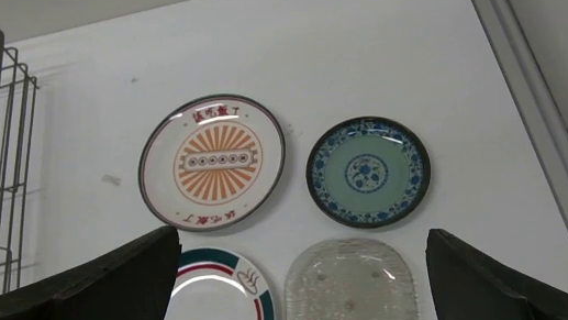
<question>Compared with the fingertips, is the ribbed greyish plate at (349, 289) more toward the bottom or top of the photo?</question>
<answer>bottom</answer>
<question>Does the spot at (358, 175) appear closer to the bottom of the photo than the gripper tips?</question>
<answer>no</answer>
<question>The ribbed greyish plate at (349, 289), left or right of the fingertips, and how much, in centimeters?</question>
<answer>4.2 centimeters right</answer>
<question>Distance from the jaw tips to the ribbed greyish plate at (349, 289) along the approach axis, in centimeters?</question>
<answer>14.2 centimeters</answer>
